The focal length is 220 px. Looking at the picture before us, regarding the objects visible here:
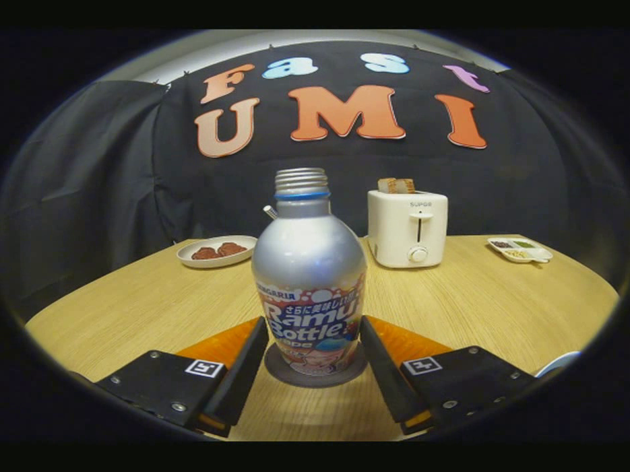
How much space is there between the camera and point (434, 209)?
14.11 inches

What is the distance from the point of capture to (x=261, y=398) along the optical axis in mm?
132

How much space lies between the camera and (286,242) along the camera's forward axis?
0.105m

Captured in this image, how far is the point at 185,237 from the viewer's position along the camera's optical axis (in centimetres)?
103.6

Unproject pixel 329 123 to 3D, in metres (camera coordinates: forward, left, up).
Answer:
(0.695, -0.057, 0.463)

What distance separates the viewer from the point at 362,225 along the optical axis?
77.1 centimetres

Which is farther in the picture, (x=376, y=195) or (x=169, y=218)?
(x=169, y=218)

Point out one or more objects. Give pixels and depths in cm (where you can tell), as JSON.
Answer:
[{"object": "silver bottle", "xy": [311, 262], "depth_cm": 10.1}, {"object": "white plate", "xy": [215, 250]}, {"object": "wooden table", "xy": [476, 304], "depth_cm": 24.3}, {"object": "small light handle", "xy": [270, 211]}, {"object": "small divided dish", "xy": [519, 250]}, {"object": "dark round coaster", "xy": [281, 372]}]

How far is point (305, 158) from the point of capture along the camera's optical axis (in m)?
0.764

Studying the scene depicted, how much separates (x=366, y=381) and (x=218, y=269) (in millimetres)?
412

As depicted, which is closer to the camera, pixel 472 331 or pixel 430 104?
pixel 472 331

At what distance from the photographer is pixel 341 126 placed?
0.686m

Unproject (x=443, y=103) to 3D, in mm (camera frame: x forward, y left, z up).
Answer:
(532, -455, 538)

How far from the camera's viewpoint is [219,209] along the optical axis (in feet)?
3.159

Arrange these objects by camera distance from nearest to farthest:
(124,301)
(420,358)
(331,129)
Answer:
(420,358) < (124,301) < (331,129)

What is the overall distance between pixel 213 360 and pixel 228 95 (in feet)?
3.732

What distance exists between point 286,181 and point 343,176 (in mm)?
676

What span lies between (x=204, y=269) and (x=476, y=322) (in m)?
0.534
